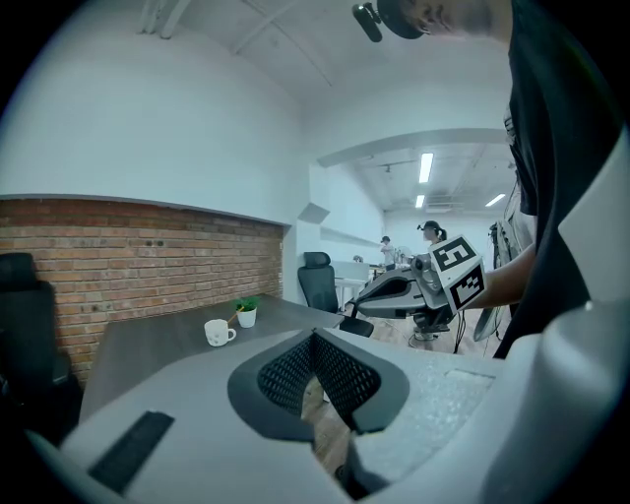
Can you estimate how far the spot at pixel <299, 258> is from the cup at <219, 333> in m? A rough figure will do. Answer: 1.02m.
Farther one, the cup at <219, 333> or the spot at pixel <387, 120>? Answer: The spot at pixel <387, 120>.
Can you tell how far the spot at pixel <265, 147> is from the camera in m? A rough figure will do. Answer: 1.13m.
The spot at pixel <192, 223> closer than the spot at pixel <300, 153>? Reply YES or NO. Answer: YES.
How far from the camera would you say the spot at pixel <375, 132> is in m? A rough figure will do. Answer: 1.08m.
